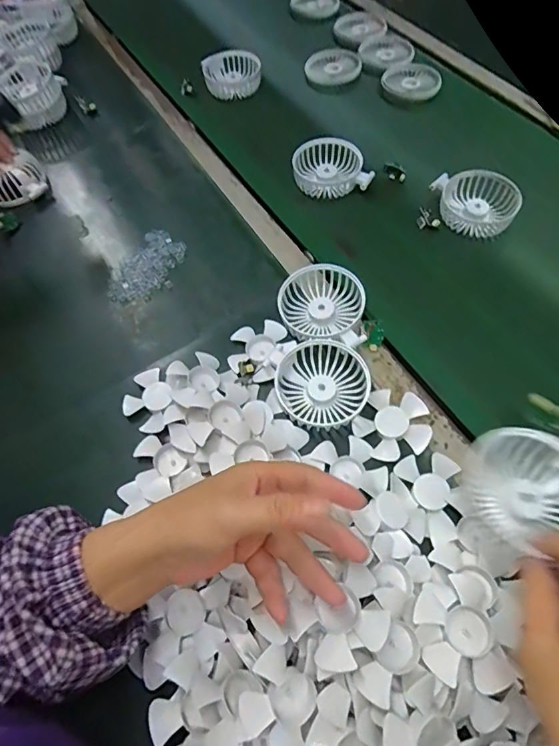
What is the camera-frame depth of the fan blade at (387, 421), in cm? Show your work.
Opposite edges: (351, 426), (430, 427)
Actual size parallel to the image plane ≈ 7.5 cm
Size in the image = √((430 − 351)² + (427 − 426)²) = 79 px
Focal length ≈ 460 px
Depth = focal length × actual size / size in the image = 460 × 7.5 / 79 = 43.7 cm
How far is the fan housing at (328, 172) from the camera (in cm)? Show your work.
Opposite edges: (292, 172), (375, 172)
Actual size parallel to the image plane ≈ 11.0 cm
Size in the image = 375 − 292 = 83 px
Depth = focal length × actual size / size in the image = 460 × 11.0 / 83 = 61.0 cm
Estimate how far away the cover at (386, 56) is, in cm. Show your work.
Opposite edges: (363, 68), (413, 46)
Actual size parallel to the image plane ≈ 9.0 cm
Size in the image = √((413 − 363)² + (68 − 46)²) = 55 px
Depth = focal length × actual size / size in the image = 460 × 9.0 / 55 = 75.3 cm
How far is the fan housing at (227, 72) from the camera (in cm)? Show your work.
Opposite edges: (201, 73), (261, 73)
Actual size parallel to the image plane ≈ 9.6 cm
Size in the image = 261 − 201 = 60 px
Depth = focal length × actual size / size in the image = 460 × 9.6 / 60 = 73.6 cm
